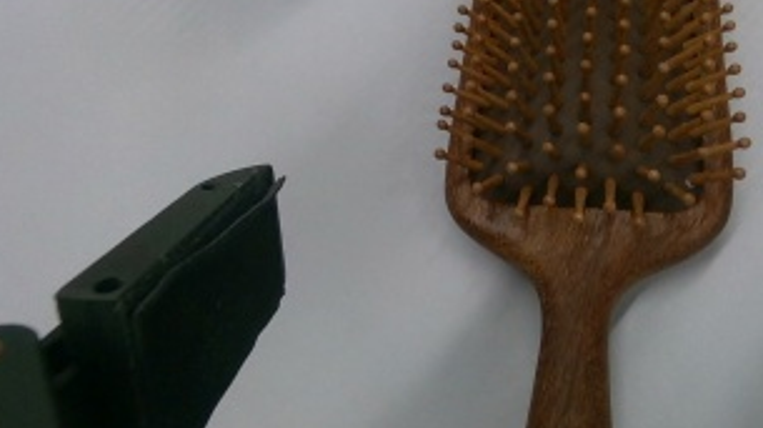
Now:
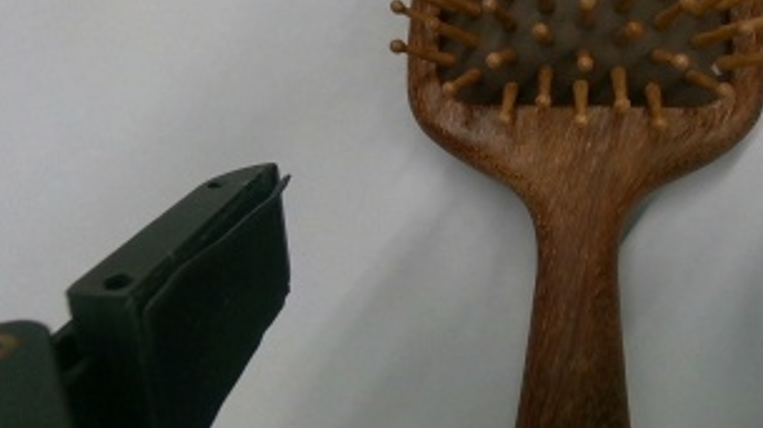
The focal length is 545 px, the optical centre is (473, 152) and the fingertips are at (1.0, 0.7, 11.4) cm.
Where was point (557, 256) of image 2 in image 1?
[557, 328]
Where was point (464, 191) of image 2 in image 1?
[483, 276]
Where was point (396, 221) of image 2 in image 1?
[427, 297]
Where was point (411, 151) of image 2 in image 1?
[444, 239]
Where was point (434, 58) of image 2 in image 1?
[466, 164]
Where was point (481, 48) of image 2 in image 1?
[504, 159]
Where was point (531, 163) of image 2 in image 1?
[539, 251]
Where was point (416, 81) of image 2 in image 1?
[452, 182]
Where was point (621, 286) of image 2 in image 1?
[610, 360]
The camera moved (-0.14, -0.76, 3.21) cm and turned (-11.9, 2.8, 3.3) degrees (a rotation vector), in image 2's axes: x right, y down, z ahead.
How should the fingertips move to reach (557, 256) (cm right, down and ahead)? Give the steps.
Same point in image 1: (557, 328)
Lens distortion: small
Without the rotation = (557, 328) rotated by (11.9, -2.8, -3.3) degrees = (533, 205)
Parallax in y = 205 - 256 = -51 px
Pixels from centre = 205 - 152 = 53 px
Depth = (focal length * move down - pixels from centre * move ahead) / parallax = (545 * (-0.76) - 53 * 3.21) / (-51) = (-414.2 - 170.13) / (-51) = -584.33 / (-51) = 11.5 cm
Right of the camera = (x - centre x) * depth / focal length = (557 - 473) * 11.5 / 545 = 1.8 cm
Down from the camera = (y - centre y) * depth / focal length = (256 - 152) * 11.5 / 545 = 2.2 cm
Offset = (right, down, depth) - fingertips = (1.8, 2.2, 11.5) - (1.0, 0.7, 11.4) = (0.8, 1.5, 0.1) cm
Would closing now pinch that exact spot? maybe
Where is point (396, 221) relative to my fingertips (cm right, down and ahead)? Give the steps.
Same point in image 1: (427, 297)
Lens distortion: small
Without the rotation = (427, 297) rotated by (11.9, -2.8, -3.3) degrees = (407, 184)
Parallax in y = 184 - 221 = -37 px
Pixels from centre = 184 - 152 = 32 px
Depth = (focal length * move down - pixels from centre * move ahead) / parallax = (545 * (-0.76) - 32 * 3.21) / (-37) = (-414.2 - 102.72) / (-37) = -516.92 / (-37) = 14.0 cm
Right of the camera = (x - centre x) * depth / focal length = (396 - 473) * 14.0 / 545 = -2.0 cm
Down from the camera = (y - centre y) * depth / focal length = (221 - 152) * 14.0 / 545 = 1.8 cm
Offset = (right, down, depth) - fingertips = (-2.0, 1.8, 14.0) - (1.0, 0.7, 11.4) = (-3.0, 1.1, 2.6) cm
Would closing now pinch that exact spot? no
